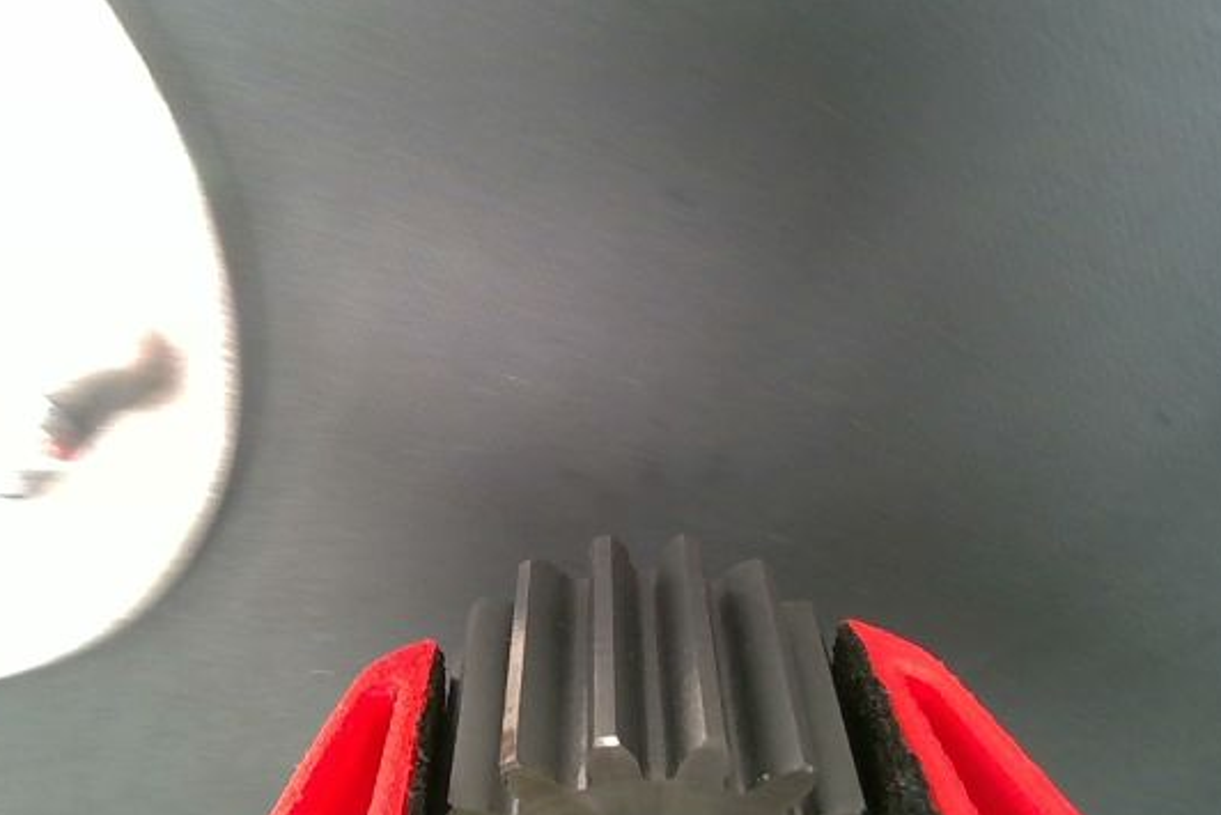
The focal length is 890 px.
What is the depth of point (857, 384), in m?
0.115
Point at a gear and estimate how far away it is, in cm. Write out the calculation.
Pixel: (655, 793)
Edges: (456, 727), (856, 786)
Size in pixels = √((856 − 456)² + (786 − 727)²) = 404 px
True size ≈ 3.6 cm
Depth = focal length × true size / size in pixels = 890 × 3.6 / 404 = 7.9 cm
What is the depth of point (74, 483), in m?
0.119
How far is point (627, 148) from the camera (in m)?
0.101
